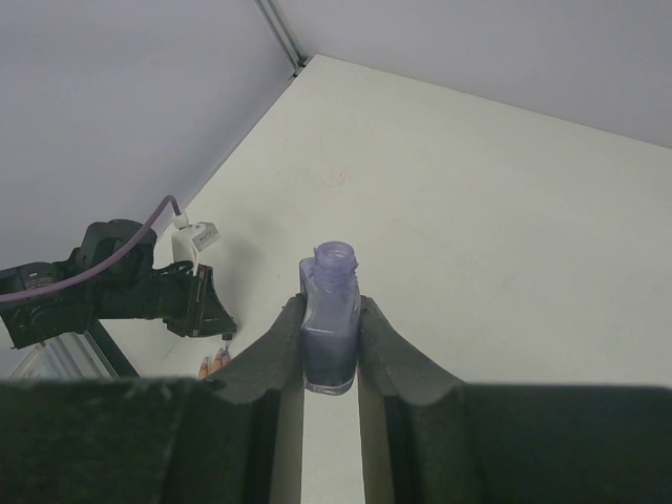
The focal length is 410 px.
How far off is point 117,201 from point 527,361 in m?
0.765

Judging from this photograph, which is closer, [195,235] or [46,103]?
[195,235]

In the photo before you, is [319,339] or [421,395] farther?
[319,339]

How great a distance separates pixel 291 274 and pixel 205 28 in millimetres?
504

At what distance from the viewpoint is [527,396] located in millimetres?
34

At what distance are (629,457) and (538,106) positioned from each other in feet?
2.239

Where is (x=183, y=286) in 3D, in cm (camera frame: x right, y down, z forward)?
(-20.4, 3.8, 54.2)

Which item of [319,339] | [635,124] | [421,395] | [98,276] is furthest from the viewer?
[635,124]

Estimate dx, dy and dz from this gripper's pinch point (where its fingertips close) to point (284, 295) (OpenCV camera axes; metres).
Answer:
(-0.082, 0.043, 0.495)

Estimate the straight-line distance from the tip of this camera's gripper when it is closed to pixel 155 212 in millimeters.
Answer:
421

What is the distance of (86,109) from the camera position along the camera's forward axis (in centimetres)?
68.6

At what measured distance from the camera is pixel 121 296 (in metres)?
0.478

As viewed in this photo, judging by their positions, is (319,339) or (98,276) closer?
(319,339)

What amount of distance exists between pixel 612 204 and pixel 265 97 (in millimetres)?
730

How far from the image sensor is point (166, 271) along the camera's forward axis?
1.743ft

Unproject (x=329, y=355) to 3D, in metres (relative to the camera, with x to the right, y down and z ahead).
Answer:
(-0.002, 0.028, 0.119)

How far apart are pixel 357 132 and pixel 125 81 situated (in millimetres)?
416

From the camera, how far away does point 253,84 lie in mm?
900

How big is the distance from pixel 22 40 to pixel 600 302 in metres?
0.856

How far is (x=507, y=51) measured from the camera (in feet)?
1.836

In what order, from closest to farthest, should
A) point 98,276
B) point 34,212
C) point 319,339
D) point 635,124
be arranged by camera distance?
1. point 319,339
2. point 98,276
3. point 635,124
4. point 34,212

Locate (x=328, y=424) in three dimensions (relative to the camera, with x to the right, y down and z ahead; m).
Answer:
(-0.012, 0.218, 0.533)

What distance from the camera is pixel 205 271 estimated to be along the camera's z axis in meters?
0.563

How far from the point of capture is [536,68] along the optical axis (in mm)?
553

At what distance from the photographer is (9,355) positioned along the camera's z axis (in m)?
0.776

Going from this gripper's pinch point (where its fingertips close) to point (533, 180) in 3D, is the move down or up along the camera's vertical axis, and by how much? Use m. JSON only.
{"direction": "up", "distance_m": 0.127}

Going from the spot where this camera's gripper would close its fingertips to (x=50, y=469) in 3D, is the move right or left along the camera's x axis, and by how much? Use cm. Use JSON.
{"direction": "left", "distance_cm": 1.9}
